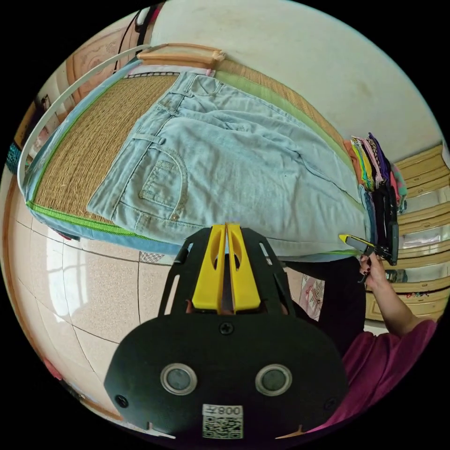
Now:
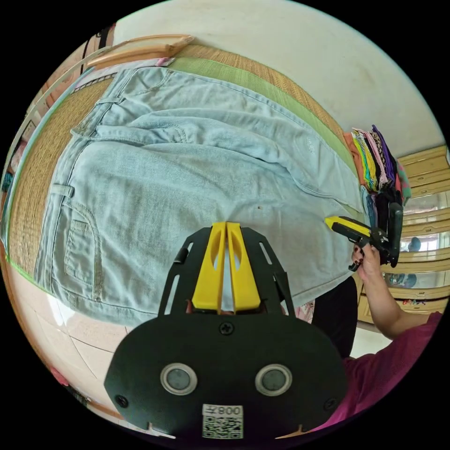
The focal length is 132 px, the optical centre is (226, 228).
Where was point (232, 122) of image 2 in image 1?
[267, 125]
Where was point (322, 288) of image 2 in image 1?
[333, 249]
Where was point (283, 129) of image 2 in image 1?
[297, 131]
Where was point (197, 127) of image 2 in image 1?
[250, 126]
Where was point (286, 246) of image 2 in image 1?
[305, 204]
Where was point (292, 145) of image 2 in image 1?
[302, 142]
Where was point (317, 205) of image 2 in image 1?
[322, 185]
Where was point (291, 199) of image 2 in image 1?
[305, 176]
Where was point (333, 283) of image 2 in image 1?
[341, 249]
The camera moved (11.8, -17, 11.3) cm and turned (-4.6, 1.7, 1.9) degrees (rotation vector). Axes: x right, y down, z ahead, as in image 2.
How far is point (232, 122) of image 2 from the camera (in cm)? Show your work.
Match in image 1: (267, 125)
Lens distortion: too large to triangulate
Estimated depth ≈ 26.6 cm
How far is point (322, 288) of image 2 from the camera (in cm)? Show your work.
Match in image 1: (333, 249)
Lens distortion: too large to triangulate
Estimated depth ≈ 36.1 cm
